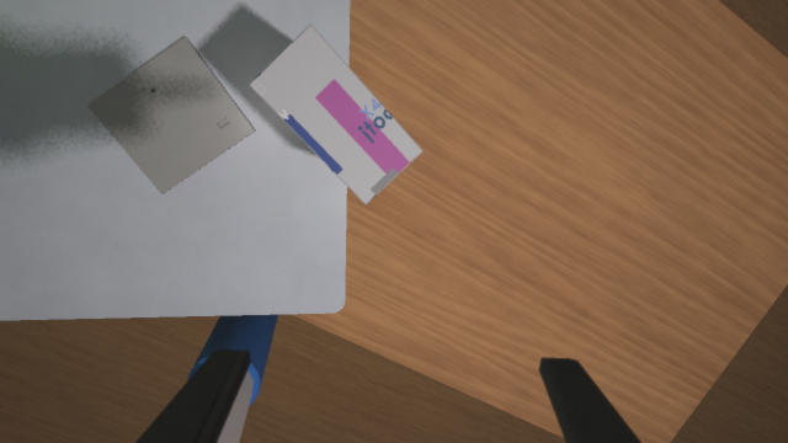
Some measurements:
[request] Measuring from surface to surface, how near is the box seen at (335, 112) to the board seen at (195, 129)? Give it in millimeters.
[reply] 47
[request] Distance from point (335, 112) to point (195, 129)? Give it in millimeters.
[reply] 260
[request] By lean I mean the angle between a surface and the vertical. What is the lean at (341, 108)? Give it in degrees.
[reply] 90
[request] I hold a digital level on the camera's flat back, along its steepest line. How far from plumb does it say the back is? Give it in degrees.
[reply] 74
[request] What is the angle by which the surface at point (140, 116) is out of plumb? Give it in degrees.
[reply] 90
